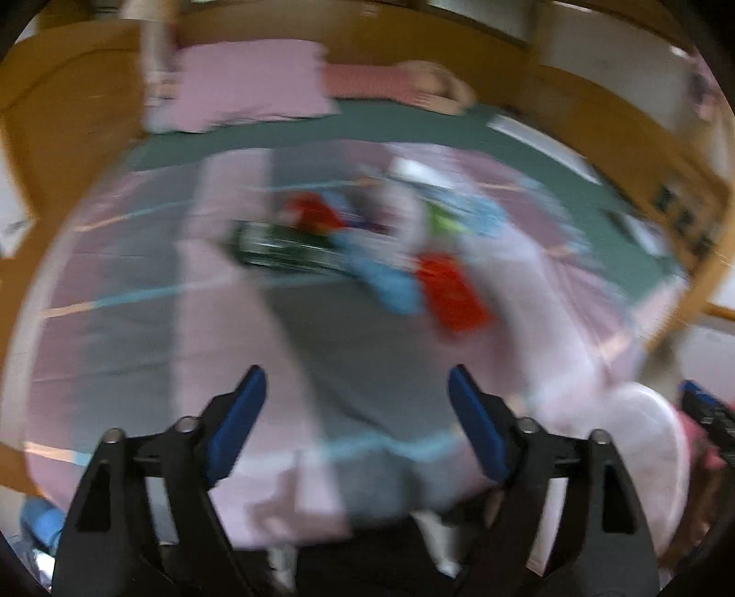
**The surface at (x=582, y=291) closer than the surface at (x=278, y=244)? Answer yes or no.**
No.

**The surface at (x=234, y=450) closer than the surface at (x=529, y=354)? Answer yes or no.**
Yes.

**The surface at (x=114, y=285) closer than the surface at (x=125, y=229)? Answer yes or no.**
Yes.

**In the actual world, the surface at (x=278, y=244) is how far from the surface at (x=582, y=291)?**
About 47.9cm.

